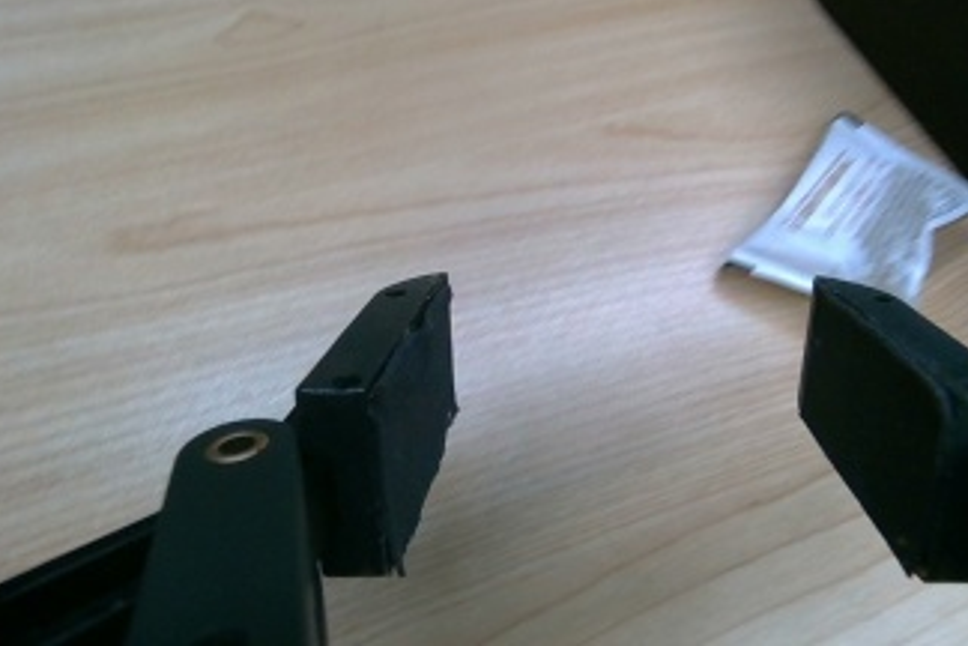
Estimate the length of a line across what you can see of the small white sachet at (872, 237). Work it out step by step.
Actual span ≈ 3.8 cm
Edge pixels: (798, 181), (924, 277)
Span in pixels = √((924 − 798)² + (277 − 181)²) = 158 px
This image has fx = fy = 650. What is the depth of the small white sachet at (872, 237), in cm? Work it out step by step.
Distance = focal length × actual span ÷ span in pixels = 650 × 3.8 ÷ 158 = 15.6 cm
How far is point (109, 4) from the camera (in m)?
0.165
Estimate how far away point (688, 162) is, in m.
0.168
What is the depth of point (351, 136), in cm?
15.7
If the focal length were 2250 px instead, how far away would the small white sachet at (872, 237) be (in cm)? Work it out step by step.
Distance = focal length × actual span ÷ span in pixels = 2250 × 3.8 ÷ 158 = 54.1 cm
